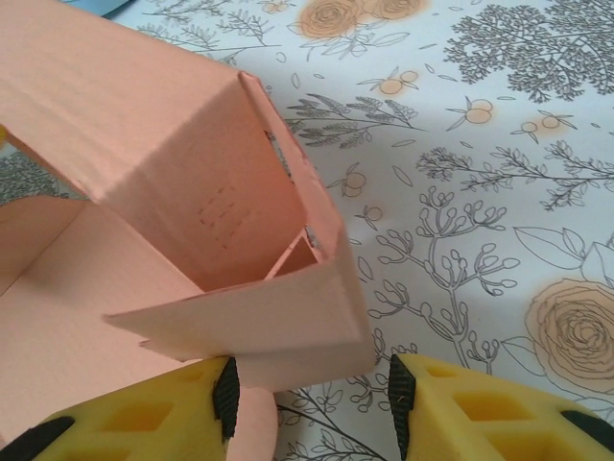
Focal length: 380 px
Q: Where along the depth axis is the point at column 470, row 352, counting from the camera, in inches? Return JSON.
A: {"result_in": 5.3}
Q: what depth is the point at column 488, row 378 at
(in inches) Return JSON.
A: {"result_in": 2.9}
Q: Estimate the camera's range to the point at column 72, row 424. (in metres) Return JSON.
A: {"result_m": 0.061}
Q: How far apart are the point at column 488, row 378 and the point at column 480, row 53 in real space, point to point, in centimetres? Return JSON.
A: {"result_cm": 17.9}
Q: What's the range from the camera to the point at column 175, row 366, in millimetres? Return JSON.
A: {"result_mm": 157}
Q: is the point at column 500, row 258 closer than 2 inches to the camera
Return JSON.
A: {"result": false}
